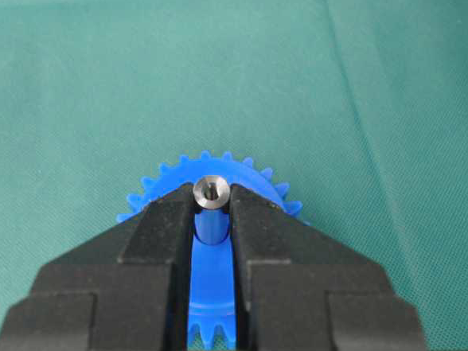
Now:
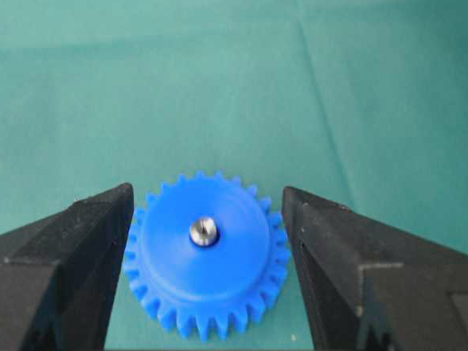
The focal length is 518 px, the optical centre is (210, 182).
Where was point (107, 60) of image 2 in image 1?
[98, 20]
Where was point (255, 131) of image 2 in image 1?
[268, 104]
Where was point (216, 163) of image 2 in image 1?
[223, 141]
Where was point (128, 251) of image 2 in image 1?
hidden
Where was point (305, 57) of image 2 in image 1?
[325, 19]
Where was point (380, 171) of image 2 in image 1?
[412, 151]
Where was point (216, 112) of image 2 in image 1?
[224, 82]
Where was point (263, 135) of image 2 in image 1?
[277, 109]
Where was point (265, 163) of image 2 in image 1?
[280, 141]
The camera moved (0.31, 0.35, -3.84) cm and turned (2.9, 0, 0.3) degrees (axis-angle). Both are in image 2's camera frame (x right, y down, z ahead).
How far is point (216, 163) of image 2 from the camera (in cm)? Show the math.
In image 1: (223, 141)
Lens distortion: small
With the camera's turn undone = (223, 141) rotated by (-2.9, 0, -0.3) degrees = (223, 167)
Shift in x = 223 - 216 = 7 px, too small to triangulate
Depth by eye ≈ 29.5 cm
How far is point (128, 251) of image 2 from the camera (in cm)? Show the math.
In image 1: hidden, so can't triangulate
Depth by eye ≈ 24.1 cm
